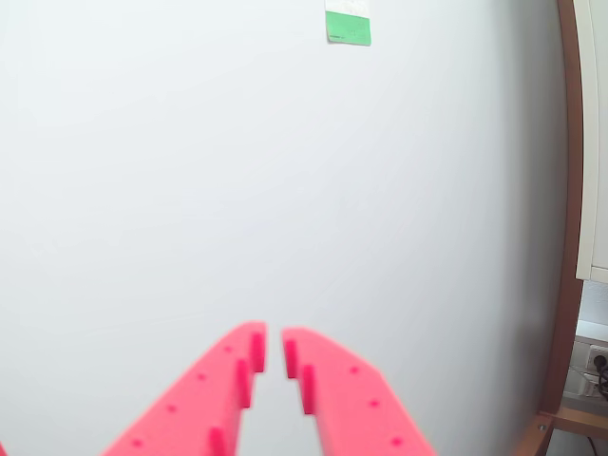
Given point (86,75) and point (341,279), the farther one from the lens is point (341,279).
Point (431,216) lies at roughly 20 inches from the camera.
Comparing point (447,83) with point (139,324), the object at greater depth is point (447,83).
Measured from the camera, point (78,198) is 10 inches away.
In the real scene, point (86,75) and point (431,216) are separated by 13 inches, point to point.
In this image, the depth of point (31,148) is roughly 9 inches.
